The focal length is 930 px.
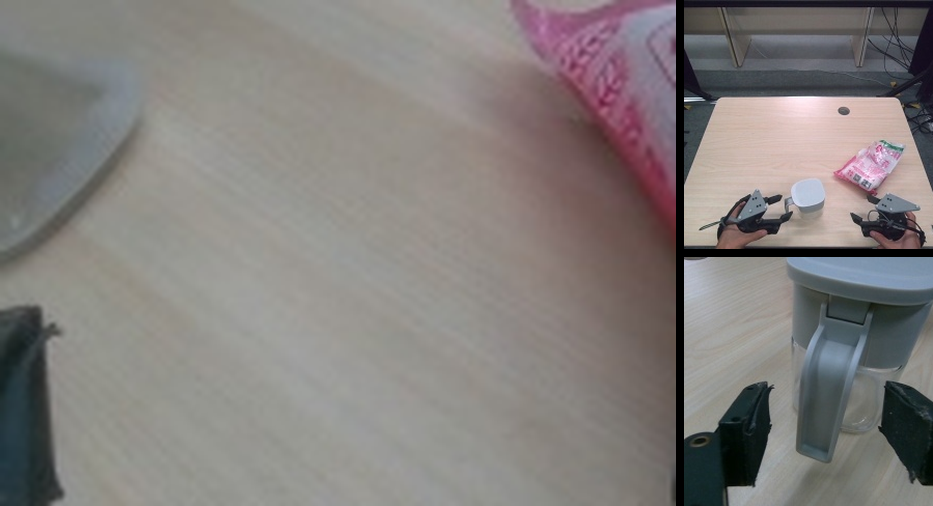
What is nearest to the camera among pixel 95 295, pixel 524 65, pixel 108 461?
pixel 108 461

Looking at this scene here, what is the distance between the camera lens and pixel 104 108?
22.4 centimetres

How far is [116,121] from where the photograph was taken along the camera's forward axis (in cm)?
22.1

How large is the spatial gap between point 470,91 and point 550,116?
0.020 meters

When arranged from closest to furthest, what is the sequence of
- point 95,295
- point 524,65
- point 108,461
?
point 108,461 < point 95,295 < point 524,65

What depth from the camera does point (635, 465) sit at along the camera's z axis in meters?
0.163

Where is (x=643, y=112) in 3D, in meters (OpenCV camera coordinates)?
(0.059, -0.027, 0.184)

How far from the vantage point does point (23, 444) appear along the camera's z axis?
0.285ft

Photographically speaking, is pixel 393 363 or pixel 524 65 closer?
pixel 393 363

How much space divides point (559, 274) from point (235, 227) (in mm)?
68

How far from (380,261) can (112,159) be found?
0.068 meters

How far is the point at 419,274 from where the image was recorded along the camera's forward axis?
0.191 metres

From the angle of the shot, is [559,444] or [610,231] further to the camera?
[610,231]

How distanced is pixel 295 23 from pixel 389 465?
130 millimetres

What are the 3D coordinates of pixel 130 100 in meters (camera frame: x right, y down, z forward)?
(-0.051, -0.037, 0.226)

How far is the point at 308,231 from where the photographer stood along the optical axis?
0.199 m

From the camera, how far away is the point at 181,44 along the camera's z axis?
9.48 inches

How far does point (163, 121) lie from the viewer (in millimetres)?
221

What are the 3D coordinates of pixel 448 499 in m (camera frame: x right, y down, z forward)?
(0.019, 0.043, 0.159)

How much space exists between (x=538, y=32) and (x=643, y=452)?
10.1cm

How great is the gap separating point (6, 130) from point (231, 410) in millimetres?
97

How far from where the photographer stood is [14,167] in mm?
211

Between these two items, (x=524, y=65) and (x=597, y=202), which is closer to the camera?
(x=597, y=202)
